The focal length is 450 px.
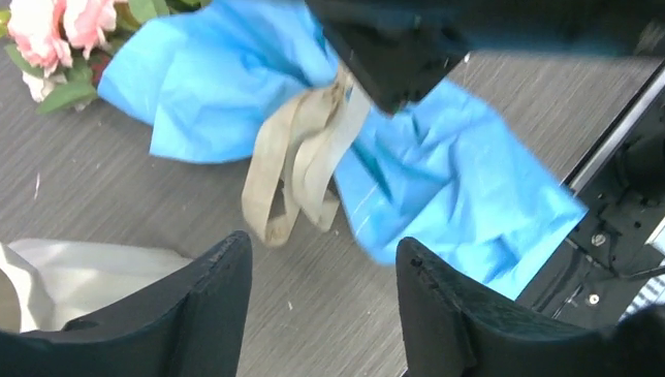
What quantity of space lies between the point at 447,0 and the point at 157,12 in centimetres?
36.2

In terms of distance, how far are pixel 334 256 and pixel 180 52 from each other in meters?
0.22

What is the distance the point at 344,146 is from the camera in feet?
1.01

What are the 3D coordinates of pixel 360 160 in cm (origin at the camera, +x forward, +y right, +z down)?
(32.2, 2.0, -2.0)

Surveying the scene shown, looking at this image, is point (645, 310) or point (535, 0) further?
point (535, 0)

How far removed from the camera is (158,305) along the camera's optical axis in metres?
0.09

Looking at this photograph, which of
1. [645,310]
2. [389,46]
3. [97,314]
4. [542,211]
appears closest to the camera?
[645,310]

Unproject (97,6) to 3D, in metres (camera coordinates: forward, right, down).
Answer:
(0.367, -0.196, -0.151)

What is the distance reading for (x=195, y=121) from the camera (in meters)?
0.35

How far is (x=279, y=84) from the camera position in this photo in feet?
1.14

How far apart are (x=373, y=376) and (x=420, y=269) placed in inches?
12.68

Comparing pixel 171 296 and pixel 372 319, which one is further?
pixel 372 319

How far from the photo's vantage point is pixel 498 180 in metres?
0.29

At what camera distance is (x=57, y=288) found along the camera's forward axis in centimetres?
19.9

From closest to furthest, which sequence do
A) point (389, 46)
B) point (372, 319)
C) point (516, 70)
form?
point (389, 46) < point (372, 319) < point (516, 70)

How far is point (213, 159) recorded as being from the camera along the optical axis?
36.5cm

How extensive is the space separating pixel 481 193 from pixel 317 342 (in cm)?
20.5

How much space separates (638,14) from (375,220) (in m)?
0.24

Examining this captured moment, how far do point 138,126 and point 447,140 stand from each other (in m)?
0.30

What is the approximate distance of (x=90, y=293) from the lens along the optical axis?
215 mm

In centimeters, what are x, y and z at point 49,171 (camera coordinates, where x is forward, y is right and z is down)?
(42.7, -27.5, -1.6)

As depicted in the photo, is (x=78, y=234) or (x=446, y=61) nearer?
(x=446, y=61)

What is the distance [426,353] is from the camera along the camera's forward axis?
97 mm
